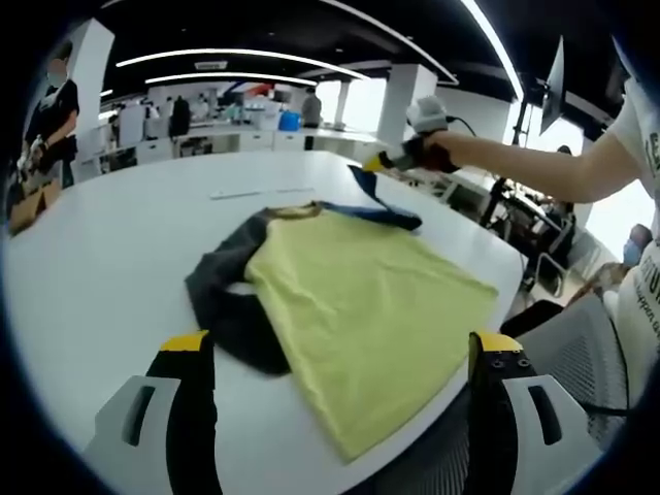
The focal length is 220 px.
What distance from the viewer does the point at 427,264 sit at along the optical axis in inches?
14.65

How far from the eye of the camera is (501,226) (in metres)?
1.62

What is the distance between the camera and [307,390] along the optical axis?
0.16 meters

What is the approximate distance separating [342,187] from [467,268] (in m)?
0.44

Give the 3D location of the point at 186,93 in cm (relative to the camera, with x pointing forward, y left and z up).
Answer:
(371.4, 410.7, 402.9)

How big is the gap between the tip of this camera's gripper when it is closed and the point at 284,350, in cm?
9.8

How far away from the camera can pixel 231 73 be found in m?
4.08

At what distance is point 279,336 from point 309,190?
467mm

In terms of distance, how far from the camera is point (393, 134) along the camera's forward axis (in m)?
3.80

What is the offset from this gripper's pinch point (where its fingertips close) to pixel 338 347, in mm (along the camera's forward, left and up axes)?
(85, -2, -57)

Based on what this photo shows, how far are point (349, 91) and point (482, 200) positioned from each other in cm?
491.2

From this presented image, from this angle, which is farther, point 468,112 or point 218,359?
point 468,112

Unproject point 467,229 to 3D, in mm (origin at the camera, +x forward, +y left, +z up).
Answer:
(573, -383, 42)

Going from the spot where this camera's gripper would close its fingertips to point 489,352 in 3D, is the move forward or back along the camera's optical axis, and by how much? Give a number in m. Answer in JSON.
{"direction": "back", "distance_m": 0.052}

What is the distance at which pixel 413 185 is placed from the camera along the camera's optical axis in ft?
10.07

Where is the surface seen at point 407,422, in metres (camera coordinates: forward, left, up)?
(0.143, -0.063, -0.163)

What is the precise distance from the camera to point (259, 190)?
543 millimetres

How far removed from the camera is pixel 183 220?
361 millimetres

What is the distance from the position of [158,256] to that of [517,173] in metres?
0.61

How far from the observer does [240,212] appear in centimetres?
42.4

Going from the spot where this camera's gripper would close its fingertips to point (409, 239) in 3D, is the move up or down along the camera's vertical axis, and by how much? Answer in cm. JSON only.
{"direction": "up", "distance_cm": 5.8}

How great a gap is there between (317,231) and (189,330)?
0.27 meters

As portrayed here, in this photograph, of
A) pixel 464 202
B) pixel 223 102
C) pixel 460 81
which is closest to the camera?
pixel 464 202

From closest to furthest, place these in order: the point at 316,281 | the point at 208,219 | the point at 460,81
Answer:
the point at 316,281 → the point at 208,219 → the point at 460,81

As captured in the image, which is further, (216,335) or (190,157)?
(190,157)

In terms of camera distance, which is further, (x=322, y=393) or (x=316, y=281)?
(x=316, y=281)

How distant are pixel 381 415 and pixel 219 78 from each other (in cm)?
694.7
